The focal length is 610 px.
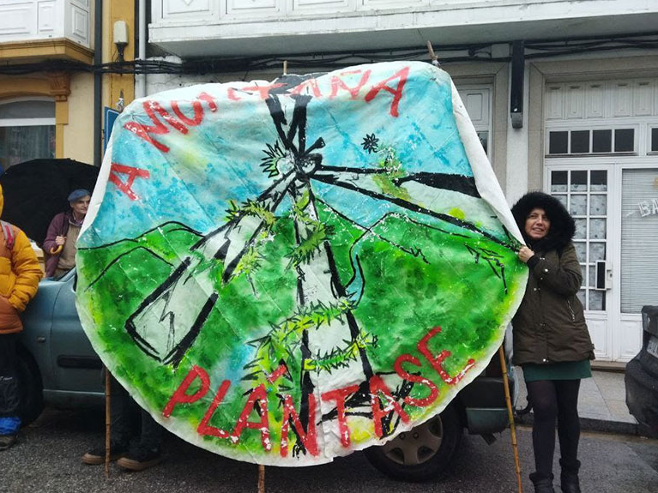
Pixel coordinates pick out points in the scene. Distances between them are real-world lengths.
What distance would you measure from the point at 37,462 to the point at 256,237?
7.75ft

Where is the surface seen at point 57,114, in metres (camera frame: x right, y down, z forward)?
(-4.29, -2.09, 9.94)

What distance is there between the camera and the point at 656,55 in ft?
24.8

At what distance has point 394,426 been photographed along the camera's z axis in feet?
11.1

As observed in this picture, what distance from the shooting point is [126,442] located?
4.26 metres

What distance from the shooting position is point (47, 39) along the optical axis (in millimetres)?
9344

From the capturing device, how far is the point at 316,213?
359 cm

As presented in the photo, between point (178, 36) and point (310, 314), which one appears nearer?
point (310, 314)

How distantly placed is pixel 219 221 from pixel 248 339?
0.72 meters

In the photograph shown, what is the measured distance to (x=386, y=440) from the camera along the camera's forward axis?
3.38m

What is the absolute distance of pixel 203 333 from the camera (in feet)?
11.7

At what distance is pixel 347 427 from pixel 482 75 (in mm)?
6212

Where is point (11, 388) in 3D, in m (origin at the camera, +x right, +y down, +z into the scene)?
(-2.39, 1.07, 4.77)

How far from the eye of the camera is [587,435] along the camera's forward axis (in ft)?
17.3

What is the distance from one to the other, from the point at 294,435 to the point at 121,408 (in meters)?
1.42

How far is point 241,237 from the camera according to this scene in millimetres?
3650

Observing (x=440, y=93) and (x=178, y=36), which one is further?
(x=178, y=36)

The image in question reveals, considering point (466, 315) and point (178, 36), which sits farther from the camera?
point (178, 36)

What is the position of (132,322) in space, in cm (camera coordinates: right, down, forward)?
(-114, 45, 365)

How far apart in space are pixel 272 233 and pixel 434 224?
3.11 feet

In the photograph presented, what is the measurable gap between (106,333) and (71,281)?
1.59 meters
